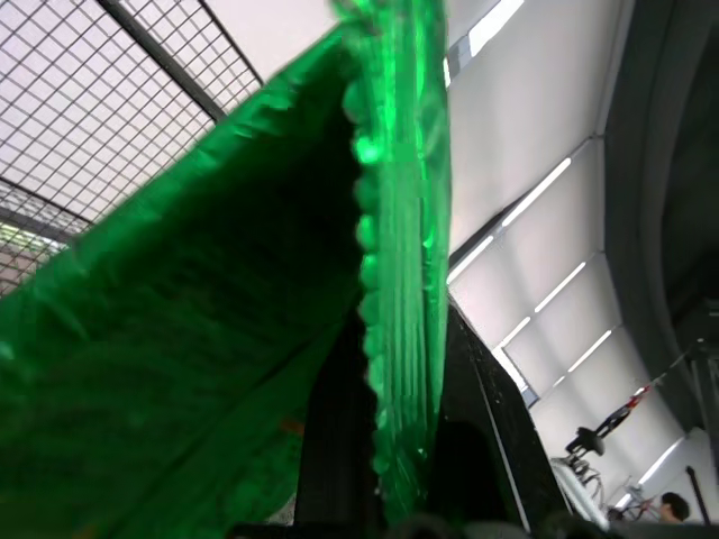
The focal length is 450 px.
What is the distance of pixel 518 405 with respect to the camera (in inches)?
2.72

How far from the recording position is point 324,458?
0.06 m

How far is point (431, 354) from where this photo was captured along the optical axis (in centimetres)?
6.3

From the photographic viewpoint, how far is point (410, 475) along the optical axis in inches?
2.48

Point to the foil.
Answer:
(226, 337)

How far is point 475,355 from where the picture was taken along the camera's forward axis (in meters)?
0.07

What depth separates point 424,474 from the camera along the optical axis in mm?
64
